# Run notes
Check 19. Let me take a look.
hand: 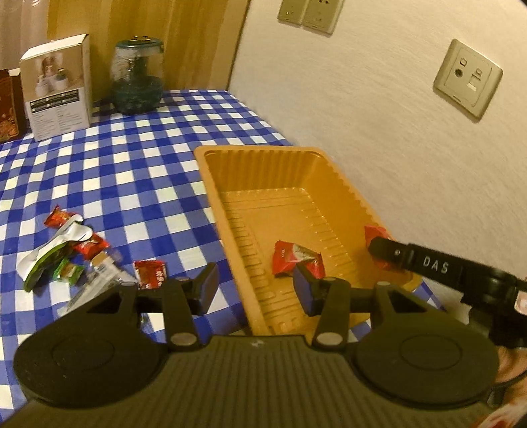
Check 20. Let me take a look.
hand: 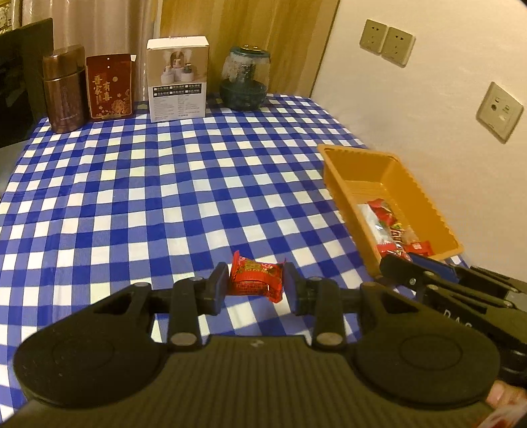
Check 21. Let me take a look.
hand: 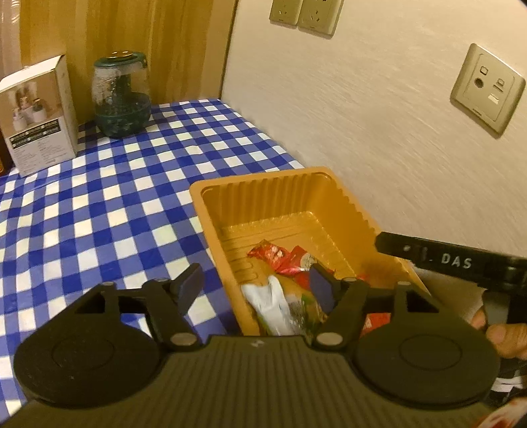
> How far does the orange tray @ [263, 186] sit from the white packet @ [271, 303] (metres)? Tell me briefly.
0.154 m or so.
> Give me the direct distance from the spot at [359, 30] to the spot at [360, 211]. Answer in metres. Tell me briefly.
Close to 0.269 m.
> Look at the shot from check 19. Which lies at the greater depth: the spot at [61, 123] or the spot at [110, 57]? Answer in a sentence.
That's the spot at [110, 57].
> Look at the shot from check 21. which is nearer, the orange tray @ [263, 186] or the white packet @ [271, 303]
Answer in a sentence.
The white packet is closer to the camera.
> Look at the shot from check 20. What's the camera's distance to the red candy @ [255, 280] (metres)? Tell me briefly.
0.142 m from the camera.
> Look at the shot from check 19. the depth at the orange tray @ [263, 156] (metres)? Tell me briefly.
About 0.351 m.
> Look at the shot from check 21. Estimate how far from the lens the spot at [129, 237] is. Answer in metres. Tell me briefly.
0.283 m from the camera.
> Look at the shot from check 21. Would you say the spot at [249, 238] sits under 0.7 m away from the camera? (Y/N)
Y
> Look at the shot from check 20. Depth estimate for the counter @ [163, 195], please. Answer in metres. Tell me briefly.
Approximately 0.364 m.
